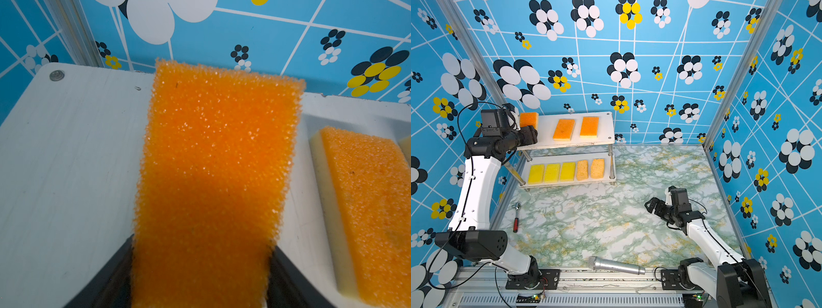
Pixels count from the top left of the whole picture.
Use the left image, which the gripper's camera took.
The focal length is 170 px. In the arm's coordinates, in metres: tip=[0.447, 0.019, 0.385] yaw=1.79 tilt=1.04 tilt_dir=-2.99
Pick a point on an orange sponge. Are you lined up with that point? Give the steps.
Orange sponge: pixel (218, 149)
Where the gripper would land if it went straight down: (191, 246)
Gap right in the image ≈ 0.003 m
Gap up in the image ≈ 0.027 m
Image right, in the arm's axes = (cos(yaw), sin(yaw)) = (cos(1.79), sin(1.79)) = (-0.217, 0.976)
Image up, in the arm's axes = (-sin(yaw), cos(yaw)) = (-0.976, -0.217)
Move = gap right × image right + gap up × image up = 0.003 × (-0.217, 0.976) + 0.027 × (-0.976, -0.217) = (-0.027, -0.003) m
New position = tip + move = (0.447, 0.019) + (-0.027, -0.003) = (0.420, 0.016) m
Length of the move = √((-0.027)² + (-0.003)²) = 0.027 m
Lined up (within 0.02 m)? 0.027 ≥ 0.02, so no
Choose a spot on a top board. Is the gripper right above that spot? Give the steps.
Top board: pixel (47, 159)
Where the gripper would land if it went straight down: (191, 246)
Gap right in the image ≈ -0.110 m
Gap up in the image ≈ 0.052 m
Image right, in the arm's axes = (cos(yaw), sin(yaw)) = (cos(1.79), sin(1.79)) = (-0.217, 0.976)
Image up, in the arm's axes = (-sin(yaw), cos(yaw)) = (-0.976, -0.217)
Move = gap right × image right + gap up × image up = -0.110 × (-0.217, 0.976) + 0.052 × (-0.976, -0.217) = (-0.027, -0.119) m
New position = tip + move = (0.447, 0.019) + (-0.027, -0.119) = (0.420, -0.100) m
Length of the move = √((-0.027)² + (-0.119)²) = 0.122 m
Lined up (within 0.02 m)? 0.122 ≥ 0.02, so no
